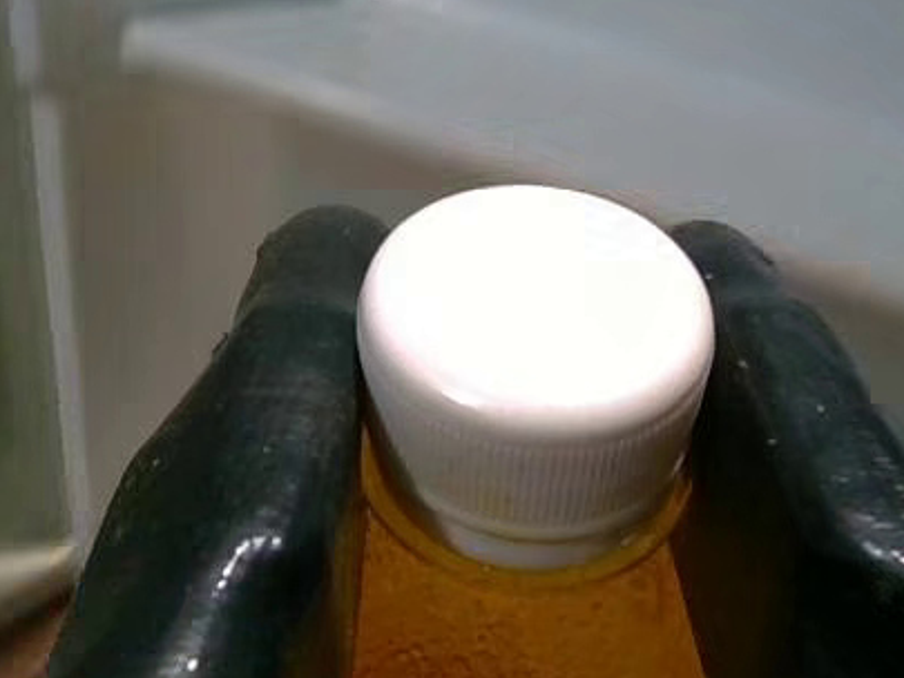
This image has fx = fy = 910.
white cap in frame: yes
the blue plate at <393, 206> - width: not in frame
